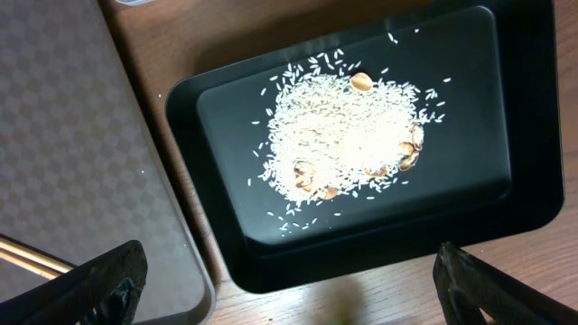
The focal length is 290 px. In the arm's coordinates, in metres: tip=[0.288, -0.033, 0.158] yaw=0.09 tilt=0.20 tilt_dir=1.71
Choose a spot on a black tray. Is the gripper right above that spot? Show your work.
Black tray: pixel (482, 194)
Where the gripper would land: (289, 158)
Offset right in the picture: about 0.174 m
Offset up in the picture: about -0.032 m
Picture right, in the arm's axes = (cos(yaw), sin(yaw)) = (cos(0.09), sin(0.09)) = (0.996, 0.090)
Picture up, in the arm's axes = (-sin(yaw), cos(yaw)) = (-0.090, 0.996)
Move = offset right * picture right + offset up * picture up = 0.174 * (0.996, 0.090) + (-0.032) * (-0.090, 0.996) = (0.176, -0.016) m
New position = tip + move = (0.288, -0.033) + (0.176, -0.016) = (0.464, -0.049) m
Distance to move = sqrt(0.176^2 + (-0.016)^2) = 0.177 m
Lined up (within 0.02 m)? 0.177 >= 0.02, so no
